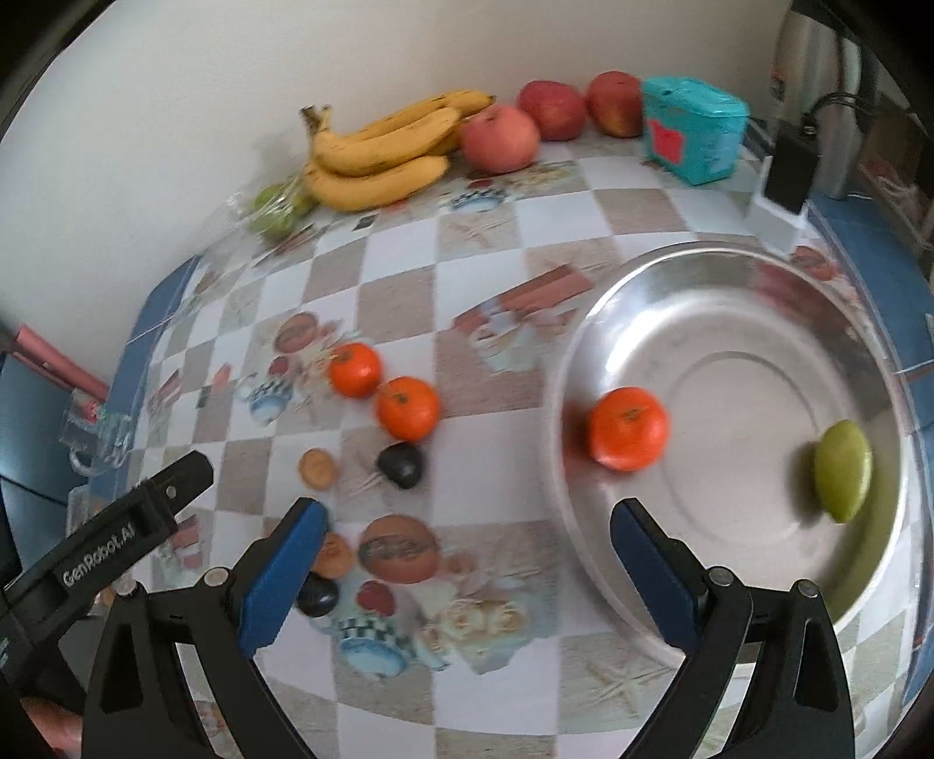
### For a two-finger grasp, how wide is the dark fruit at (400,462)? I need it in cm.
2.5

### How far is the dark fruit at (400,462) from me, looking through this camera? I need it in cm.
18.5

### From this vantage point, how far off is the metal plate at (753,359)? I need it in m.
0.163

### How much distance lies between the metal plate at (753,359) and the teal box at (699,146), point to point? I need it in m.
0.183

